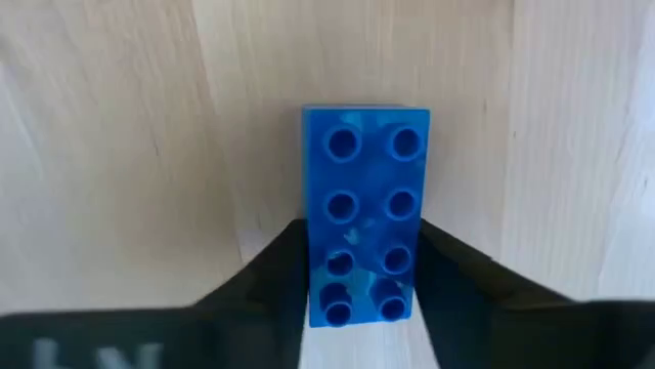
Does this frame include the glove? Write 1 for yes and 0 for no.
0
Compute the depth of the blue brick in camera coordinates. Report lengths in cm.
About 9.1 cm.
